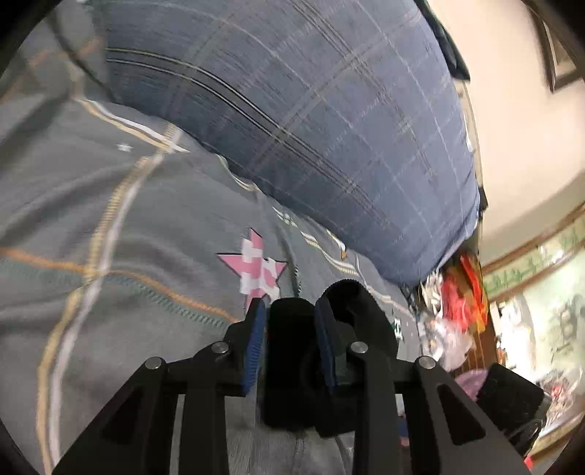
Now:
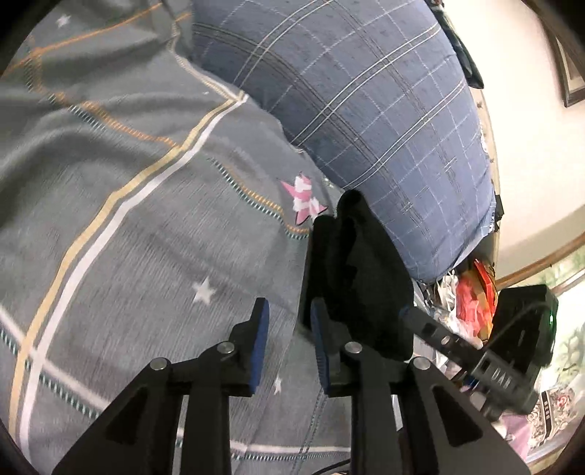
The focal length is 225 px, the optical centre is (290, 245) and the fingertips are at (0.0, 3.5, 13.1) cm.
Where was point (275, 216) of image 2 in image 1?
[218, 322]
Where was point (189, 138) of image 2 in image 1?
[95, 251]
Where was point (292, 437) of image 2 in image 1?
out of view
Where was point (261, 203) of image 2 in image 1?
[198, 310]
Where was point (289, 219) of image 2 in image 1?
[235, 314]
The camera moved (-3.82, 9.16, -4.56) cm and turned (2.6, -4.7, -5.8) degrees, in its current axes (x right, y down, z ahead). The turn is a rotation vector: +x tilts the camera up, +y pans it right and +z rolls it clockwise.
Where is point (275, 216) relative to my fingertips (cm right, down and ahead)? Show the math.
In image 1: (218, 322)
Lens distortion: small
Without the rotation = (218, 322) rotated by (-2.6, 4.7, 5.8) degrees = (229, 325)
Parallax in y = 325 − 216 = 109 px
Pixels from centre = 325 − 245 = 80 px
Depth = (focal length × move down − pixels from centre × move ahead) ÷ parallax = (225 × 9.16 − 80 × (-4.56)) ÷ 109 = (2061 − (-364.8)) ÷ 109 = 2425.8 ÷ 109 = 22.3 cm
Right of the camera = (x − centre x) × depth ÷ focal length = (275 − 290) × 22.3 ÷ 225 = -1.5 cm
Down from the camera = (y − centre y) × depth ÷ focal length = (216 − 245) × 22.3 ÷ 225 = -2.9 cm
Offset = (right, down, depth) − fingertips = (-1.5, -2.9, 22.3) − (0.0, 3.5, 13.1) = (-1.5, -6.4, 9.2) cm
Would closing now pinch that exact spot? no
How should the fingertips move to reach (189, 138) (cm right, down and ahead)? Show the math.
In image 1: (95, 251)
Lens distortion: too large to triangulate
Estimated depth ≈ 17.0 cm
Right of the camera ≈ -9.0 cm
Down from the camera ≈ -9.6 cm
Offset = (right, down, depth) − fingertips = (-9.0, -9.6, 17.0) − (0.0, 3.5, 13.1) = (-9.0, -13.1, 3.9) cm
Would closing now pinch that exact spot? no
